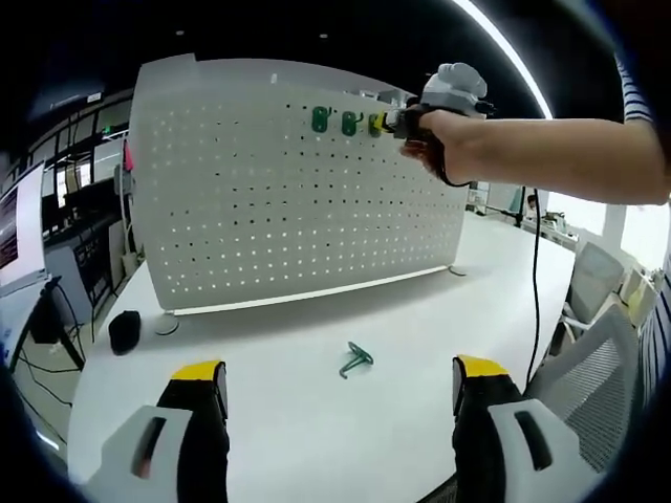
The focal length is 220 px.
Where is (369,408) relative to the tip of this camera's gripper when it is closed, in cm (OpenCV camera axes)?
(3.9, 11.9, 8.3)

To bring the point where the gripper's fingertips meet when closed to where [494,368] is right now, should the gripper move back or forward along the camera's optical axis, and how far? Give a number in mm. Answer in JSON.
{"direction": "back", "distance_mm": 44}

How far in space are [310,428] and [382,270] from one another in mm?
348

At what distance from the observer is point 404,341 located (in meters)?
0.315

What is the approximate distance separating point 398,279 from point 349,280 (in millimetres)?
133

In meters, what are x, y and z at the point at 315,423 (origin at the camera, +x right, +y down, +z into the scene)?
(-0.024, 0.175, 0.186)

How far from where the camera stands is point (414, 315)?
375 millimetres

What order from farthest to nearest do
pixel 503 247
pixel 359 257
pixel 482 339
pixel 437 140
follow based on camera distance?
pixel 503 247
pixel 359 257
pixel 482 339
pixel 437 140

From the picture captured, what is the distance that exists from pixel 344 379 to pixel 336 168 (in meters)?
0.314

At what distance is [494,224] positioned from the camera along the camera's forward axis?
4.446 ft

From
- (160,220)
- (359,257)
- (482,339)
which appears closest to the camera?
(160,220)

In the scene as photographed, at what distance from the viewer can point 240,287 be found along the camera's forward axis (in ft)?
1.152

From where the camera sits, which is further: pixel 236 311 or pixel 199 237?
pixel 236 311

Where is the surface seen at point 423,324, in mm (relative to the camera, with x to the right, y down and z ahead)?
(148, 115, 352)

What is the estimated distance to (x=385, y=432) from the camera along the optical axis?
17.6cm

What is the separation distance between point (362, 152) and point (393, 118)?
10.8cm

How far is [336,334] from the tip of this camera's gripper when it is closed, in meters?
0.212

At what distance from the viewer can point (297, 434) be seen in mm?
171

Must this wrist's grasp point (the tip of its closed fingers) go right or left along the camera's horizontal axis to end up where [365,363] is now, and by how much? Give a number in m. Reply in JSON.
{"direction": "right", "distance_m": 0.040}

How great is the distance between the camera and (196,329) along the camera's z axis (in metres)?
0.295

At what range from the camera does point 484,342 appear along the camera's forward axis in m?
0.298

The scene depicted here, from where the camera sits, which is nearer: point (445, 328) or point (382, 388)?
point (382, 388)

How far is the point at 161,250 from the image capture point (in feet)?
0.884

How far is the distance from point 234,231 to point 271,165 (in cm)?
11.5

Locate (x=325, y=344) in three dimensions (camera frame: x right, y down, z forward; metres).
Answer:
(-0.017, 0.125, 0.304)

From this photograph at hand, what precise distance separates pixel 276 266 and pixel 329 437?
274mm

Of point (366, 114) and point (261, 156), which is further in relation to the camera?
point (366, 114)
